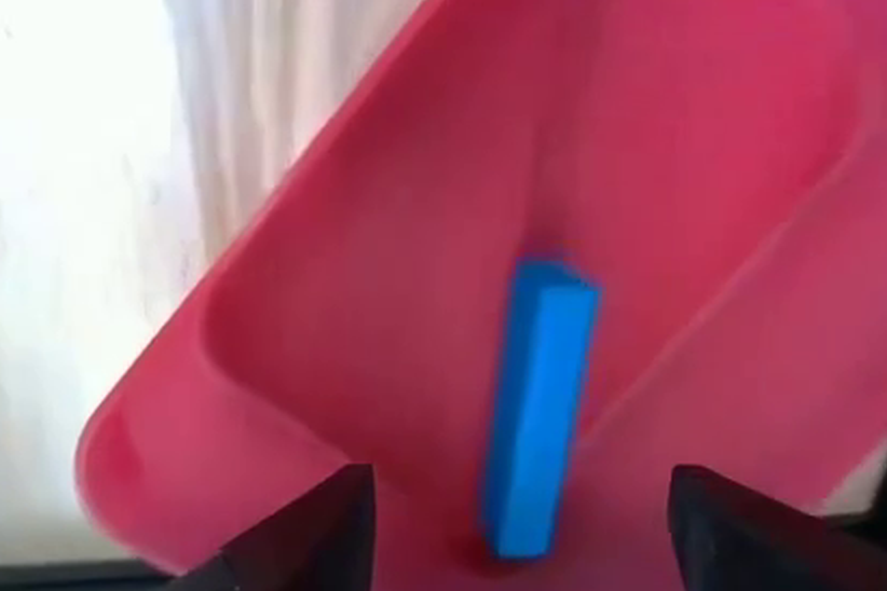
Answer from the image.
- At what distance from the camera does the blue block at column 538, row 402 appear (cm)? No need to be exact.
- It's about 17 centimeters away.
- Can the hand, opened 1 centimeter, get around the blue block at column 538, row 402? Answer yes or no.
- No
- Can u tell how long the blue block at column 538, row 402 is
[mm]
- I make the blue block at column 538, row 402 about 79 millimeters.
